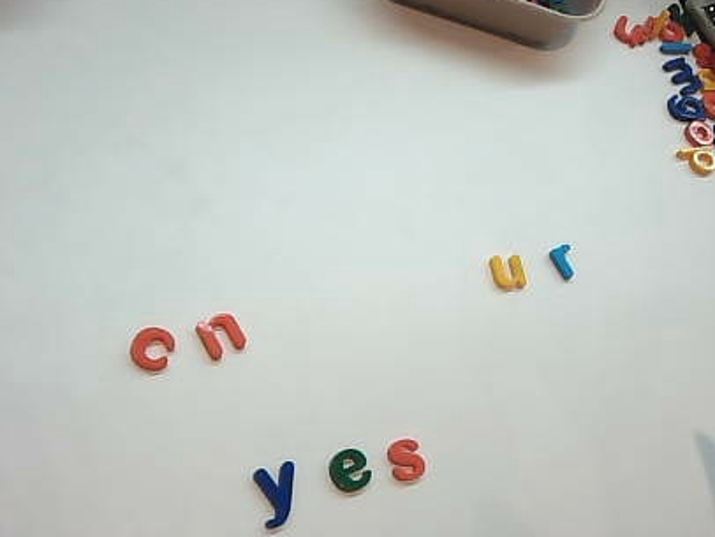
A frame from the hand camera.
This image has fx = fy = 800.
quick check: pixel 508,507 or the table at 346,125 closer to cam? Reply in plain English.
The closer one is pixel 508,507.
From where this photo was taken, how far away is pixel 118,215? Reply in plain English.
It's roughly 19.0 inches from the lens.
Pixel 659,499 — depth? Reply in plain English.
Roughly 19.7 inches.
camera to pixel 25,226 distance pls
Reply in plain English.
Maybe 18.3 inches.
What's the depth to pixel 36,254? Reply in plain English.
It's 18.1 inches away.
Depth check: which is nearer the camera, pixel 6,148 or pixel 654,307? Reply in plain English.
Closer: pixel 6,148
